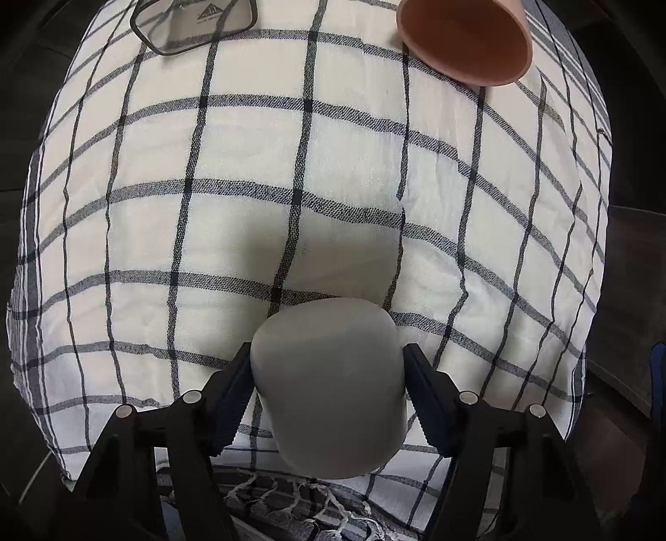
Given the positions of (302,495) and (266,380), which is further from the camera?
(302,495)

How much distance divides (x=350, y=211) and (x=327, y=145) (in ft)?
0.121

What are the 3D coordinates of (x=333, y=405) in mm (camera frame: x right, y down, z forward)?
(2, 48, 91)

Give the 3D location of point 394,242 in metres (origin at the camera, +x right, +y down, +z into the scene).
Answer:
(0.034, -0.020, 0.130)

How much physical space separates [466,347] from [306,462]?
12.3 centimetres

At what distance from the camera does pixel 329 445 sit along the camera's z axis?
9.2cm

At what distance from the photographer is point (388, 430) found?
0.095 metres

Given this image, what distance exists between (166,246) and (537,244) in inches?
9.49

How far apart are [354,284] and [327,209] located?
0.041m

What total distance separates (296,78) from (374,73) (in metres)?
0.043

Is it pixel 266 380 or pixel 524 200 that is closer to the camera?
pixel 266 380

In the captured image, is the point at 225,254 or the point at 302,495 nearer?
the point at 225,254

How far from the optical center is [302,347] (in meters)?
0.092

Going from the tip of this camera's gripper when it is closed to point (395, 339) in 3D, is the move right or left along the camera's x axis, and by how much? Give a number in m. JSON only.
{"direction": "right", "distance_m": 0.027}

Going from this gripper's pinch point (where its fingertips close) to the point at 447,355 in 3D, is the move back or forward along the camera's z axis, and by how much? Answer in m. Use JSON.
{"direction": "forward", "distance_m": 0.021}

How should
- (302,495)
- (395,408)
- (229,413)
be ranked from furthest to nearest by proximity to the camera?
1. (302,495)
2. (395,408)
3. (229,413)

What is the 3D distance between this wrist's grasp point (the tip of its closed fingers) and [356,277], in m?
0.040

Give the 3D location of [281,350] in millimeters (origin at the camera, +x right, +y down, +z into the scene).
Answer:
(-18, 26, 92)

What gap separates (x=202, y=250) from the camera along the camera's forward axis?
0.124 metres

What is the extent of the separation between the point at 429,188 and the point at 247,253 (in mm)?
103

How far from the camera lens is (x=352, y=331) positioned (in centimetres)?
9.5

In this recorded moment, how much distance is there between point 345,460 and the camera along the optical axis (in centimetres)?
9.2

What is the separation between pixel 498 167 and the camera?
12.4 centimetres

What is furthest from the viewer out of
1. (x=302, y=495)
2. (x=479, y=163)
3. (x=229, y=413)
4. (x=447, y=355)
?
(x=302, y=495)

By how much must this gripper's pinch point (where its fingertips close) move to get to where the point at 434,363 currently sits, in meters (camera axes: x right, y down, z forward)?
(0.069, 0.018, 0.021)

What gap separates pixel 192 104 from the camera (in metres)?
0.103

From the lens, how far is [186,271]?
0.125 m
